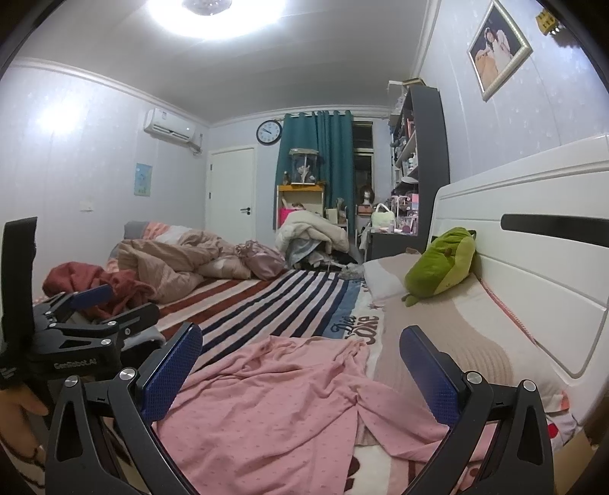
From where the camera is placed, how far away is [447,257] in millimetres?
701

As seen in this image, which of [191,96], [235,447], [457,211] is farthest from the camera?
[191,96]

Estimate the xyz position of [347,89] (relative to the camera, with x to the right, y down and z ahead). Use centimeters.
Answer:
(61.4, -220.6, 244.9)

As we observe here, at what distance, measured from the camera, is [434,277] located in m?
0.693

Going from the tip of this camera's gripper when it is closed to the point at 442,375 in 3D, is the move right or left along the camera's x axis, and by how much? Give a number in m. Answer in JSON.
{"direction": "right", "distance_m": 0.059}

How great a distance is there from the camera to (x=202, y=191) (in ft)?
11.937

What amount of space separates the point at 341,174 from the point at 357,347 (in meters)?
2.794

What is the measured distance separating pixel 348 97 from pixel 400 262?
2631 mm

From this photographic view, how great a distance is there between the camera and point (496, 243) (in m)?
0.623

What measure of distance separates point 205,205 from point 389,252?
10.601ft

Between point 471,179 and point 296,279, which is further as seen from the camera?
point 296,279

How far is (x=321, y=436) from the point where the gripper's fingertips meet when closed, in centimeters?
33.5

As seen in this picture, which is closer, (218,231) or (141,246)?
(141,246)

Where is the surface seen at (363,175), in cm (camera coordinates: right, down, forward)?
(90.4, -117.1, 312.8)

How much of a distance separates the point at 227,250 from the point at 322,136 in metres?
2.411

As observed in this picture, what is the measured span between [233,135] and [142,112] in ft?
5.403

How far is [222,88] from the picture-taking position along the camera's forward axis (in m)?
2.388

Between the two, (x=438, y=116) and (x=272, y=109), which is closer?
(x=438, y=116)

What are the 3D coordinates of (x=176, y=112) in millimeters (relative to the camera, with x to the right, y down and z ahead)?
(-1862, -2176, 2640)

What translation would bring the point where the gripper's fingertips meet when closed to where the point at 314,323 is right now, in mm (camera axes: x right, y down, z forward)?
(49, 201, 687)

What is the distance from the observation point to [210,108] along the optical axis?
9.586 feet

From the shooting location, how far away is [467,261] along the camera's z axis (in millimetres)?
688

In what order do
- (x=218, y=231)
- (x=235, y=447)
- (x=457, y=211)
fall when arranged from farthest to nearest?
(x=218, y=231) > (x=457, y=211) > (x=235, y=447)

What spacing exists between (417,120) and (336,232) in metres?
1.251

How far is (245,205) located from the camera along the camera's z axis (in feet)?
11.655

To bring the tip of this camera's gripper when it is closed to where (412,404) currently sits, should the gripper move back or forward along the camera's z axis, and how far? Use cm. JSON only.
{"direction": "forward", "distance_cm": 18.2}

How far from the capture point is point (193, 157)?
129.01 inches
